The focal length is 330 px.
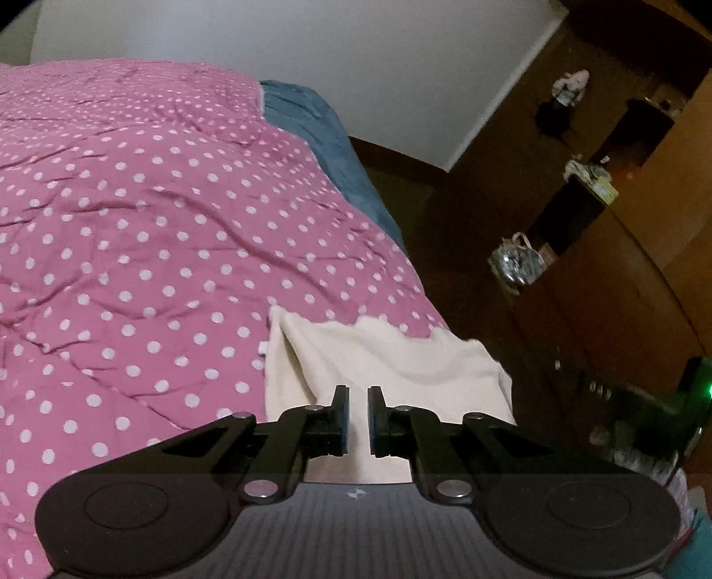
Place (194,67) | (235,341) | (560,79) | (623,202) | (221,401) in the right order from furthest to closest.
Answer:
1. (560,79)
2. (623,202)
3. (194,67)
4. (235,341)
5. (221,401)

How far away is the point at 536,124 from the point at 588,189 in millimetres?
868

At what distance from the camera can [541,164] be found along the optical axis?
1837 millimetres

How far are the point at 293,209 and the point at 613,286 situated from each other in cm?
140.8

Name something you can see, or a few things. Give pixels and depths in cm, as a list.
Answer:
- pink polka-dot bed cover (133, 222): 22.2 cm

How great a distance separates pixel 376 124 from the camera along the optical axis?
6.788ft

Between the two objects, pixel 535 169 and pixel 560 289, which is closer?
pixel 560 289

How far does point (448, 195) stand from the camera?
101.08 inches

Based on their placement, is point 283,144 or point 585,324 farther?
point 585,324

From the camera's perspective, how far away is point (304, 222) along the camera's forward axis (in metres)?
0.34

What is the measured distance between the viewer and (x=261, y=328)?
0.859 feet

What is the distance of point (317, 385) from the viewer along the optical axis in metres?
0.24

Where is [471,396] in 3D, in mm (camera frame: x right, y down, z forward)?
(108, 78, 295)

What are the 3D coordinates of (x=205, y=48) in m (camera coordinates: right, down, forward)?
(-0.825, -1.439, 1.216)

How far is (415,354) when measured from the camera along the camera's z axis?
0.30 m

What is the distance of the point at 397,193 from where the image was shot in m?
2.17

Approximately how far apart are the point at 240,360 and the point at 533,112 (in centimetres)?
259.3

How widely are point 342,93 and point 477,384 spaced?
2.10 metres
